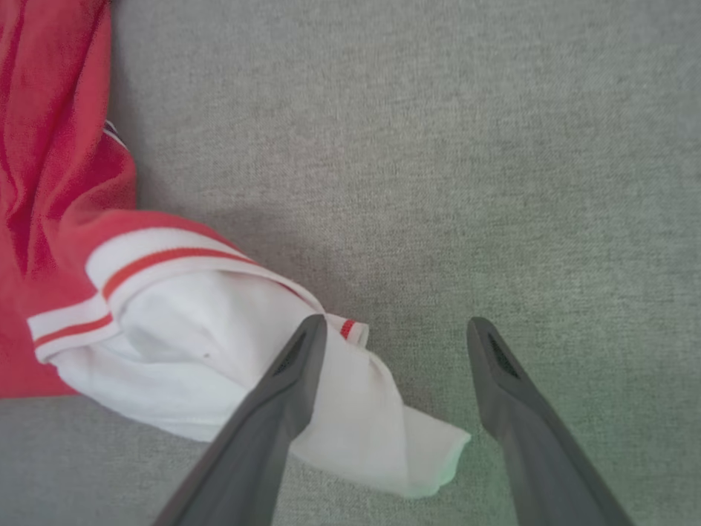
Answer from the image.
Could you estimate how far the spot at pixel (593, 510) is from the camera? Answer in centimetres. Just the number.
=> 5.1
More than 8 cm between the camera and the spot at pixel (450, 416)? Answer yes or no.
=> yes
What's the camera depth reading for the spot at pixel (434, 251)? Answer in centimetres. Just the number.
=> 12.8
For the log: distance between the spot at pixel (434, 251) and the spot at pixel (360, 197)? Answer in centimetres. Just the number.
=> 3.5
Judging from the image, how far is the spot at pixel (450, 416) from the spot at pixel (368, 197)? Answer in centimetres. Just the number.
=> 8.3
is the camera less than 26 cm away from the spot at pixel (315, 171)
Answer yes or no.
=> yes
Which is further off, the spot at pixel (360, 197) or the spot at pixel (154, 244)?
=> spot at pixel (360, 197)
